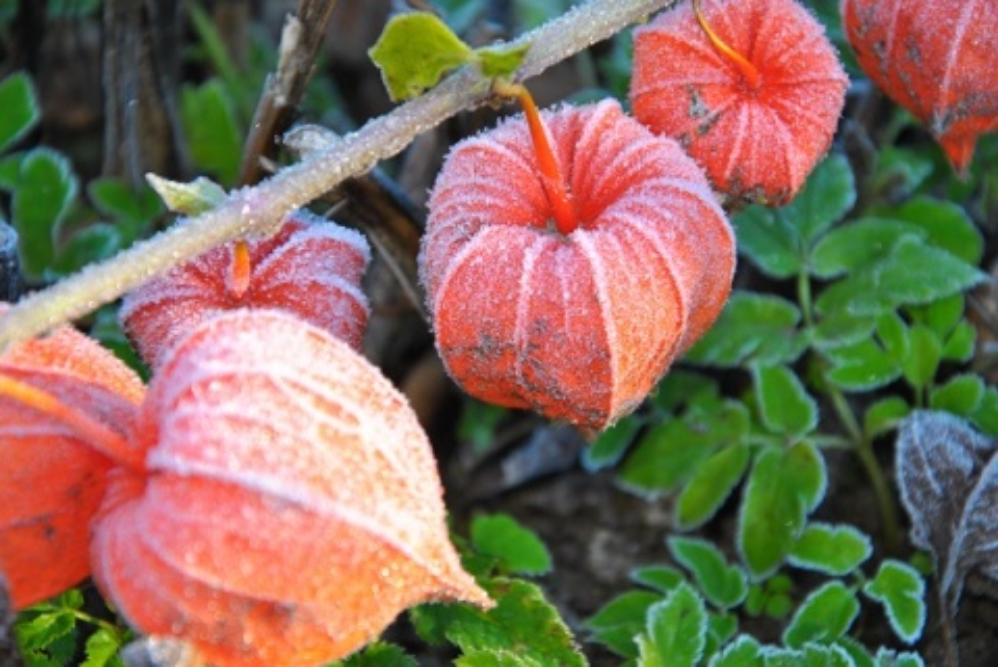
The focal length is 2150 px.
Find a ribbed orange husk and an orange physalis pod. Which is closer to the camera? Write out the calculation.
Ribbed orange husk: pixel (583, 277), depth ~ 31.8 cm
Orange physalis pod: pixel (275, 501), depth ~ 28.6 cm
Comparison: 28.6 < 31.8
Answer: orange physalis pod
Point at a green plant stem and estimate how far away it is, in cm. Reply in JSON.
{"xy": [857, 435], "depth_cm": 41.9}
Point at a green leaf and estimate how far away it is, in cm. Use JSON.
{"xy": [901, 281], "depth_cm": 40.6}
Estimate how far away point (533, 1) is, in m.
0.50
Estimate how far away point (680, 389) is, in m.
0.43
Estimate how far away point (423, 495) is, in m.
0.30
